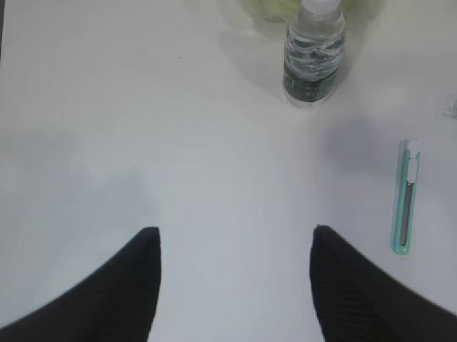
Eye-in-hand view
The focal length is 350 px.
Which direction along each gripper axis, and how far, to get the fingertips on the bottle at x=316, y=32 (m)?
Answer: 0.073 m to the right, then 0.066 m up, then 0.226 m forward
